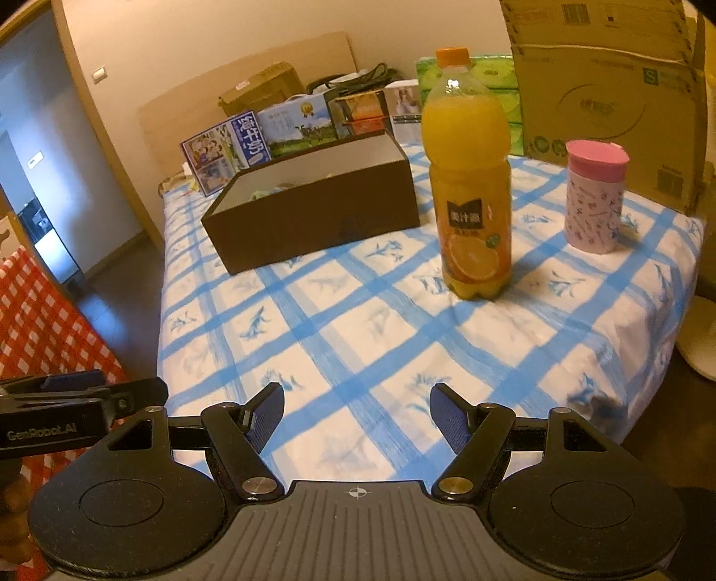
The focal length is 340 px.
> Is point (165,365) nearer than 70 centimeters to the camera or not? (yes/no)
Yes.
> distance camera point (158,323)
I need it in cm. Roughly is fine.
Roughly 155 centimeters.
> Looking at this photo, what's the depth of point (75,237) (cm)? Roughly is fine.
Roughly 220 centimeters.
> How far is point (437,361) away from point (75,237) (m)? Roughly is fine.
Roughly 3.34 meters.
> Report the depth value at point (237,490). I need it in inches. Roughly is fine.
Roughly 2 inches.
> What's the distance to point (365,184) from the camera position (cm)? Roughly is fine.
Roughly 47 centimeters.
